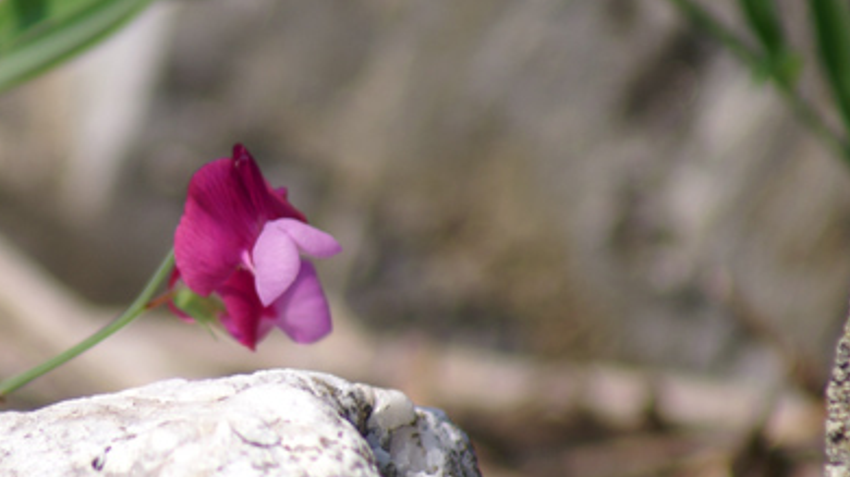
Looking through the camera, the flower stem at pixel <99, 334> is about 17.9 centimeters away.
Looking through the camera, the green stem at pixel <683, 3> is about 25.9 centimeters away.
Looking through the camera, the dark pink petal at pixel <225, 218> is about 17.8 centimeters away.
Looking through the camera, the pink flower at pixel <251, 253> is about 17.9 centimeters away.
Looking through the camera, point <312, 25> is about 35.2 centimeters away.
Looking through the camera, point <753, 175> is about 34.6 centimeters away.
